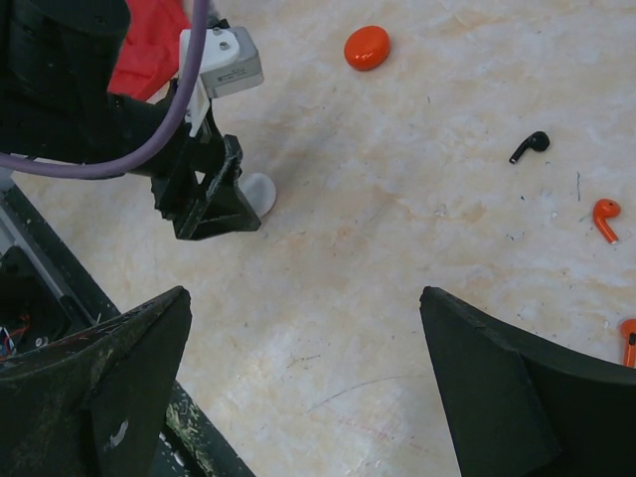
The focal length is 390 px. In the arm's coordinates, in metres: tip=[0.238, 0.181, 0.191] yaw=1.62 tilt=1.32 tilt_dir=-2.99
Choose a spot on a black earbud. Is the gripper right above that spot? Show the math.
Black earbud: at (539, 141)
Going straight down, the gripper lands at: (399, 358)
Error right in the image ~ 0.129 m
Error up in the image ~ 0.158 m
Image right, in the arm's axes = (cos(yaw), sin(yaw)) = (cos(1.62), sin(1.62)) = (-0.049, 0.999)
Image up, in the arm's axes = (-sin(yaw), cos(yaw)) = (-0.999, -0.049)
Move = error right * image right + error up * image up = 0.129 * (-0.049, 0.999) + 0.158 * (-0.999, -0.049) = (-0.164, 0.121) m
New position = tip + move = (0.238, 0.181) + (-0.164, 0.121) = (0.074, 0.302) m
Length of the move = sqrt((-0.164)**2 + 0.121**2) = 0.204 m
Lined up (within 0.02 m)? 0.204 >= 0.02, so no
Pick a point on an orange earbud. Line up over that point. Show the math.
Orange earbud: at (604, 219)
Going straight down, the gripper lands at: (399, 358)
Error right in the image ~ 0.156 m
Error up in the image ~ 0.085 m
Image right, in the arm's axes = (cos(yaw), sin(yaw)) = (cos(1.62), sin(1.62)) = (-0.049, 0.999)
Image up, in the arm's axes = (-sin(yaw), cos(yaw)) = (-0.999, -0.049)
Move = error right * image right + error up * image up = 0.156 * (-0.049, 0.999) + 0.085 * (-0.999, -0.049) = (-0.093, 0.152) m
New position = tip + move = (0.238, 0.181) + (-0.093, 0.152) = (0.145, 0.333) m
Length of the move = sqrt((-0.093)**2 + 0.152**2) = 0.178 m
Lined up before the move (within 0.02 m)? 0.178 >= 0.02, so no
